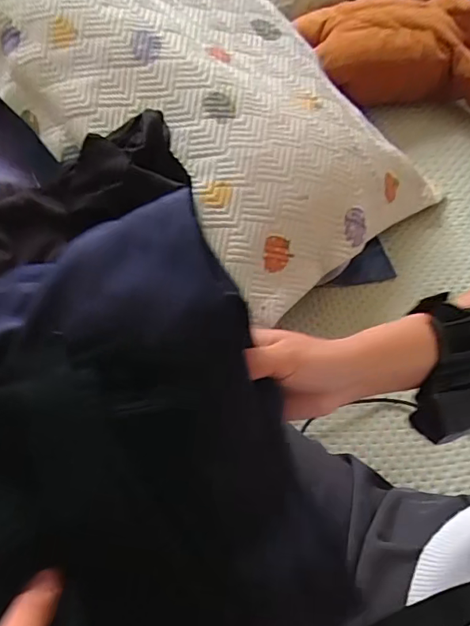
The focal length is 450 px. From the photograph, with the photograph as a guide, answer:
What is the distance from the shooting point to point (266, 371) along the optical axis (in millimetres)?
292

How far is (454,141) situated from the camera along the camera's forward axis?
0.960 metres

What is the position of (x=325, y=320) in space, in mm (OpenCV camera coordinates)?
(118, 31, 690)

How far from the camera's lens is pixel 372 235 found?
2.355 feet

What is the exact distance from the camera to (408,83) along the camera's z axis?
3.160 feet

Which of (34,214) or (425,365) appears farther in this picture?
(34,214)

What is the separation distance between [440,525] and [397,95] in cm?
77.5

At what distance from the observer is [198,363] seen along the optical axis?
0.820 feet

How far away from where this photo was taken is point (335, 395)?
323 mm

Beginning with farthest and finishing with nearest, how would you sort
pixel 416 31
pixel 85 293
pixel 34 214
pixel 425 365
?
pixel 416 31 > pixel 34 214 > pixel 425 365 > pixel 85 293

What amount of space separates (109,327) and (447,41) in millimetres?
933

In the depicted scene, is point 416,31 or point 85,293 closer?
point 85,293

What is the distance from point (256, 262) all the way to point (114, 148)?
0.672 ft

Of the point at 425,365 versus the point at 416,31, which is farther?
the point at 416,31

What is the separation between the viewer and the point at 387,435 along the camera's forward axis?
0.588 metres

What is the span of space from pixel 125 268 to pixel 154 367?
0.055 metres

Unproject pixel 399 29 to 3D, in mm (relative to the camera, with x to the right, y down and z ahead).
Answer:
(240, -410, 949)

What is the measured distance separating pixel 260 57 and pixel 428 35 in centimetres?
35.9

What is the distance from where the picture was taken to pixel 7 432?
0.730 ft

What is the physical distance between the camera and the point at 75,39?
0.669 metres

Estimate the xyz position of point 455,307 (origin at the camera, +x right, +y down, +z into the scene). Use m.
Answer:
(0.150, 0.010, 0.366)

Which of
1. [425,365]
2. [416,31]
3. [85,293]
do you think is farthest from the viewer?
[416,31]

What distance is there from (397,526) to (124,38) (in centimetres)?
66.9
